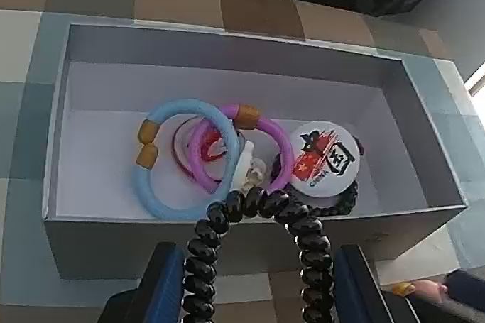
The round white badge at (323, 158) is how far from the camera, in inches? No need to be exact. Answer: I'd say 9 inches.
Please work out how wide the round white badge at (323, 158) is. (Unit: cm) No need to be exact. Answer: Something like 4 centimeters.
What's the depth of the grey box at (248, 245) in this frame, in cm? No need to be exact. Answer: About 17 centimeters from the camera.
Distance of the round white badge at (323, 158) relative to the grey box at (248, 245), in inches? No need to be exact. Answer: My estimate is 3 inches.
